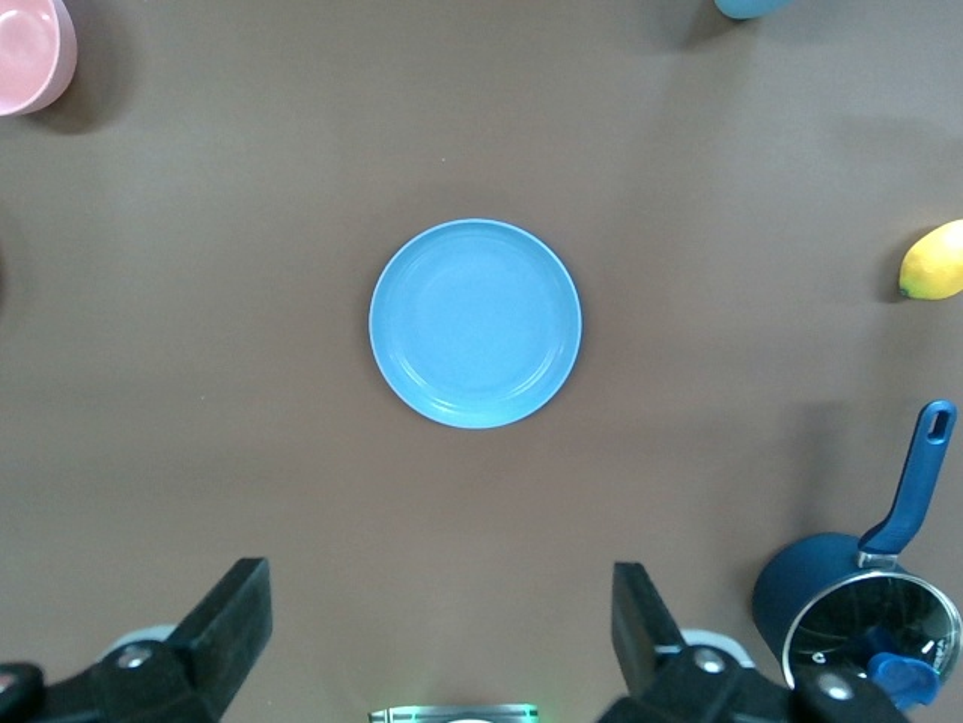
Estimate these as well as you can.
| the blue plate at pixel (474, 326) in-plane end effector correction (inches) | right by 0.2, up by 1.9 |
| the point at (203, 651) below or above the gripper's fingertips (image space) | below |
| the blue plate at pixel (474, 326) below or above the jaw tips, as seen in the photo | above |
